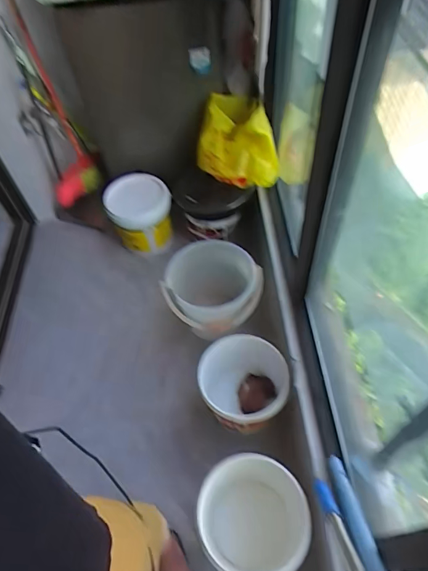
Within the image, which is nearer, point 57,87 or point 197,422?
point 197,422

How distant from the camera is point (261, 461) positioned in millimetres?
1037

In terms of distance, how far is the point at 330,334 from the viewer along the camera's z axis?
4.382ft

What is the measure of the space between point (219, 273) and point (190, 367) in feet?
1.166

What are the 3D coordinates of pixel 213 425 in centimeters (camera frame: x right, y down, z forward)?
(-0.1, 45.2, 130.1)

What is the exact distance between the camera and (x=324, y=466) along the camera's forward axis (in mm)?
948

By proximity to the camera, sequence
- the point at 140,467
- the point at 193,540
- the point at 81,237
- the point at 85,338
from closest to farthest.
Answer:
the point at 193,540 < the point at 140,467 < the point at 85,338 < the point at 81,237

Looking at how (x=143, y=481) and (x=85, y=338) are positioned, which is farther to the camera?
(x=85, y=338)

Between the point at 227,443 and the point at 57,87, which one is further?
the point at 57,87

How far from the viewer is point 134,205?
1.543 m

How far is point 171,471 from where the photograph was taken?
127.2 centimetres

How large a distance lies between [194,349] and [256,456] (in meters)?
0.506

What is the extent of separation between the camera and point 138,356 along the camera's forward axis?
5.104 feet

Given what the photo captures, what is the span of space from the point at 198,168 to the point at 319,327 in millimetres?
829

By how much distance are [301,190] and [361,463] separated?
0.921 m

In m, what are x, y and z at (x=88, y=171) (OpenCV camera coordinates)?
(-0.583, -0.532, 1.869)

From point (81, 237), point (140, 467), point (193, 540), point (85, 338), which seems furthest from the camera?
point (81, 237)

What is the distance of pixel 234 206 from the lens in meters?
1.520

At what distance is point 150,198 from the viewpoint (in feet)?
4.984

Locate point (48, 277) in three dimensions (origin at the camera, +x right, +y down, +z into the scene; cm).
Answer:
(-71.6, -3.3, 173.9)

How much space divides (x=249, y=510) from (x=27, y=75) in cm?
186.6

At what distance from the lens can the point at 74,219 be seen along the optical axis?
185.4 centimetres

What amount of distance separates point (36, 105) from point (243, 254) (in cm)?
117.4
